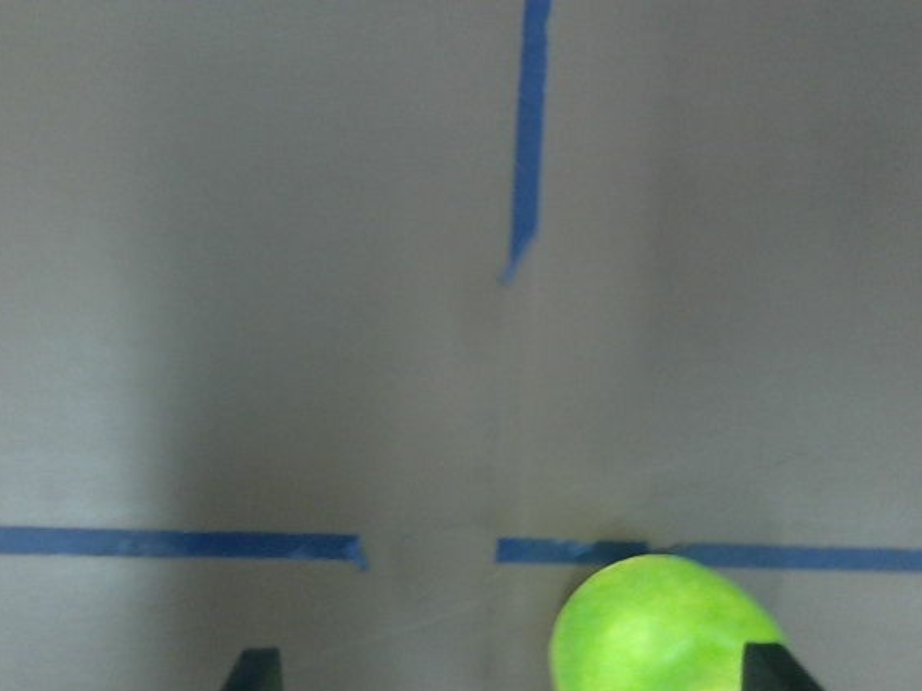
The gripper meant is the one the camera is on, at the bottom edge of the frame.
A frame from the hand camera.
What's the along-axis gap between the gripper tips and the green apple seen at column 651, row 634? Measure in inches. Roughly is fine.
3 in
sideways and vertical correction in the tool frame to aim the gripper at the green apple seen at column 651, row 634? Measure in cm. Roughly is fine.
right: 5 cm and down: 3 cm
